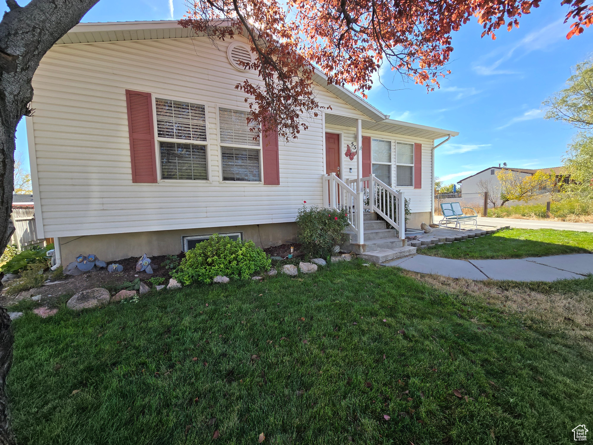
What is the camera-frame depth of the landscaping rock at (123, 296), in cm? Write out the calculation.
Edge pixels: (110, 299), (136, 291)
True span parallel to the image plane ~ 35.5 cm
Span in the image = sqrt((136 - 110)**2 + (299 - 291)**2) = 27 px
Focal length ~ 230 px
Distance = focal length * true span / span in the image = 230 * 35.5 / 27 = 302.4 cm
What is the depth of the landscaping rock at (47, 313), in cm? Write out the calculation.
Edge pixels: (33, 310), (55, 313)
True span parallel to the image plane ~ 26.1 cm
Span in the image = sqrt((55 - 33)**2 + (313 - 310)**2) = 22 px
Distance = focal length * true span / span in the image = 230 * 26.1 / 22 = 272.9 cm
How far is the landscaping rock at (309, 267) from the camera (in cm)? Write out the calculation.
Edge pixels: (298, 267), (317, 268)
True span parallel to the image plane ~ 32.4 cm
Span in the image = sqrt((317 - 298)**2 + (268 - 267)**2) = 19 px
Distance = focal length * true span / span in the image = 230 * 32.4 / 19 = 392.2 cm
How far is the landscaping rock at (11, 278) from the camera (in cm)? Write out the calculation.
Edge pixels: (1, 282), (19, 274)
True span parallel to the image plane ~ 34.1 cm
Span in the image = sqrt((19 - 1)**2 + (282 - 274)**2) = 20 px
Distance = focal length * true span / span in the image = 230 * 34.1 / 20 = 392.1 cm
